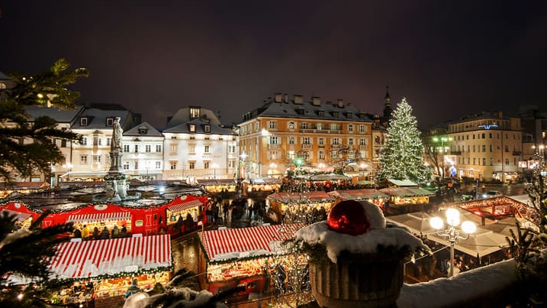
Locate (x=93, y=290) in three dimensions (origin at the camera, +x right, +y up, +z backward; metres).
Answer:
(-5.39, -4.09, -8.69)

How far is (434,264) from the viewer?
37.8 ft

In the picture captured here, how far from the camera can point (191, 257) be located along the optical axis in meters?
14.1

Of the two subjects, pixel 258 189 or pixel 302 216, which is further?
pixel 258 189

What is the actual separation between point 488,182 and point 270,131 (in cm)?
3532

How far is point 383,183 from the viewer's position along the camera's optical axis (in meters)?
30.7

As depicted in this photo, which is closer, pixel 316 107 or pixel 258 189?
pixel 258 189

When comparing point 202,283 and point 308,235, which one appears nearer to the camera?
point 308,235

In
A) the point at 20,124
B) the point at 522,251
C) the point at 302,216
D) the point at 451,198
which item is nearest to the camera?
the point at 20,124

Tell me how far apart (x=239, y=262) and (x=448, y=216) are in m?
6.69

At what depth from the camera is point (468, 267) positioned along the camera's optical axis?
10.9m

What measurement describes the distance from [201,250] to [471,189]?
122 feet

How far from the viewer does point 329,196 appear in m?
21.1

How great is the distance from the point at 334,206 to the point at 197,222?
1875 cm

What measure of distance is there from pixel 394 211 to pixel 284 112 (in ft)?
87.0

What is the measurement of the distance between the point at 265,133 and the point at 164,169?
1522cm

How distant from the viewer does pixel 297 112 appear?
45.9 meters

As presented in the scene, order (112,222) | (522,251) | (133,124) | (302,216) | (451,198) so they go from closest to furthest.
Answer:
(522,251) < (302,216) < (112,222) < (451,198) < (133,124)

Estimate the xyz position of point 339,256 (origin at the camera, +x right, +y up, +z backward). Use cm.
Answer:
(42, -64, -176)

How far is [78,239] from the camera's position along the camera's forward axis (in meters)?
10.4

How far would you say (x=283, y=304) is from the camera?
7930 mm

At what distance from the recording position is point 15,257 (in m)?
1.59

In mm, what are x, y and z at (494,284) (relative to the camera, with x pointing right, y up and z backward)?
(2003, -1179, -2504)
